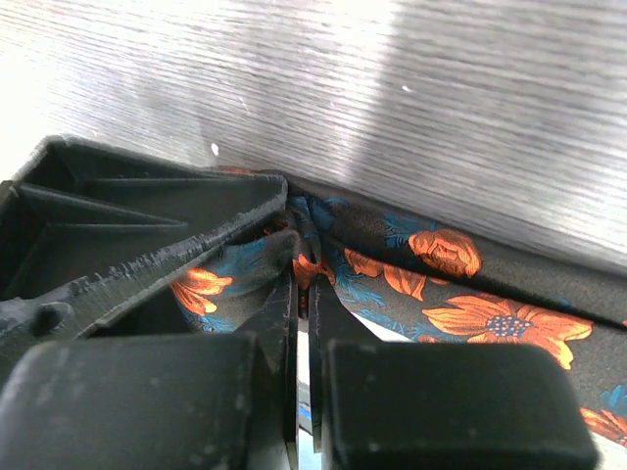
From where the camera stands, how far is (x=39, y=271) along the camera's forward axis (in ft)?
0.371

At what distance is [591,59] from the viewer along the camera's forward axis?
74mm

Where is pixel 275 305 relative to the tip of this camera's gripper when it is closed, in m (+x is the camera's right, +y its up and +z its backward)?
(-0.008, -0.001, 0.045)

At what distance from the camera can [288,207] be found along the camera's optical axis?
14.1 cm

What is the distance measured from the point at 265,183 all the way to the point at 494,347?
0.365 ft

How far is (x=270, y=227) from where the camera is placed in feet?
0.457

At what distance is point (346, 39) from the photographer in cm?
9.5

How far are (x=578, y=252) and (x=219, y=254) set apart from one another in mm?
105

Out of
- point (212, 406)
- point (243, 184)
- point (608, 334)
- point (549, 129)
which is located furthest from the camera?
point (243, 184)

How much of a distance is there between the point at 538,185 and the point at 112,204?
123 millimetres

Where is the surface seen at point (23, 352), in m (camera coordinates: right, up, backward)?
(-0.070, -0.029, -0.092)

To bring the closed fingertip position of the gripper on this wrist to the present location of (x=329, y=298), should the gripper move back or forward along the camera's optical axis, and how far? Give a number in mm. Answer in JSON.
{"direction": "back", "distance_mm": 39}

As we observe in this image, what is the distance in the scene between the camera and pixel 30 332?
0.092m

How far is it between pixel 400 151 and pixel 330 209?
1.37 inches

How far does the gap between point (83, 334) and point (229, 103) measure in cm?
8.4

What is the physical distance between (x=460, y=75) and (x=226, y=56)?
0.070 m

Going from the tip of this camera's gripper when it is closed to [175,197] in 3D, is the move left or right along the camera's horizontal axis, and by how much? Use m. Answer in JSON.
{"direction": "left", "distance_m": 0.045}

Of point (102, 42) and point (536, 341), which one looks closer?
point (536, 341)

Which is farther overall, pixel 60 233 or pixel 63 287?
pixel 60 233

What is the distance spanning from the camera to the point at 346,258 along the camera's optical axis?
0.454 feet

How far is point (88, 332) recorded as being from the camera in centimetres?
10.5

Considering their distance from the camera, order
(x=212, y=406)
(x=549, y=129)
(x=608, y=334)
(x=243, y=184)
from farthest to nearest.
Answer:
(x=243, y=184), (x=608, y=334), (x=549, y=129), (x=212, y=406)

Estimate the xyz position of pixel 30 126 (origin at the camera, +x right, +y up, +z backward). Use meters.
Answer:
(-0.163, 0.062, -0.218)

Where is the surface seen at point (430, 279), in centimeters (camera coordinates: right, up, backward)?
(3.8, -1.5, -12.6)

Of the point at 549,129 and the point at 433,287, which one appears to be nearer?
the point at 549,129

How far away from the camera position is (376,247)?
133mm

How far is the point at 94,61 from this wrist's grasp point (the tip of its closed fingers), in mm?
121
